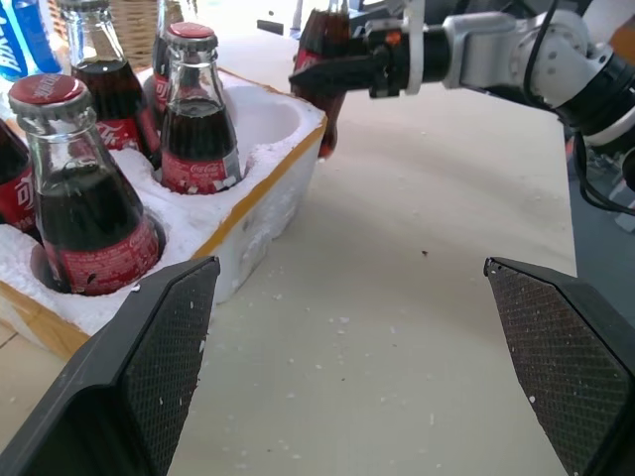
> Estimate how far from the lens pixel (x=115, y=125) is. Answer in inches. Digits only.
10.5
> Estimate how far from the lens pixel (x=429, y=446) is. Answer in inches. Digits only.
9.8
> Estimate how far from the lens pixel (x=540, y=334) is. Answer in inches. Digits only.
3.1
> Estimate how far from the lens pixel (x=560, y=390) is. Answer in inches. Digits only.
2.8
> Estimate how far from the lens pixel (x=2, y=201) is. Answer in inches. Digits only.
8.4
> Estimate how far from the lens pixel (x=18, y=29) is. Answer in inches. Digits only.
17.4
